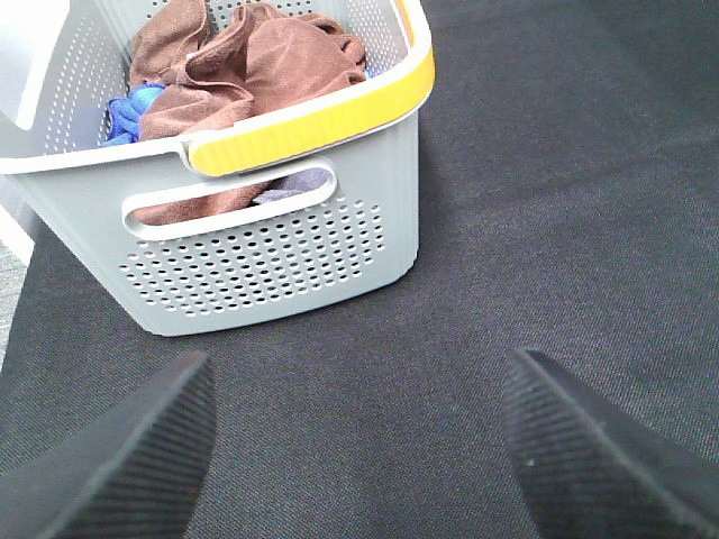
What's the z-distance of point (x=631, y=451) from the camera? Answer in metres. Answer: The camera is 0.079m from point (x=631, y=451).
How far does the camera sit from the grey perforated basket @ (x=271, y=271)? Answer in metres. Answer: Roughly 0.377m.
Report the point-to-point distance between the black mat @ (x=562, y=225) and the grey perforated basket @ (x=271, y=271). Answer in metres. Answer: It comes to 0.241m.
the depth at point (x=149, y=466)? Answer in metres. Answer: About 0.087m.
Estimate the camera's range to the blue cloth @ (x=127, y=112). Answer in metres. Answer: Close to 0.485m.
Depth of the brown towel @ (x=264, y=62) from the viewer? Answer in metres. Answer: It's about 0.503m away.
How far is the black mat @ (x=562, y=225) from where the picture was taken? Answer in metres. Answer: Close to 0.453m.
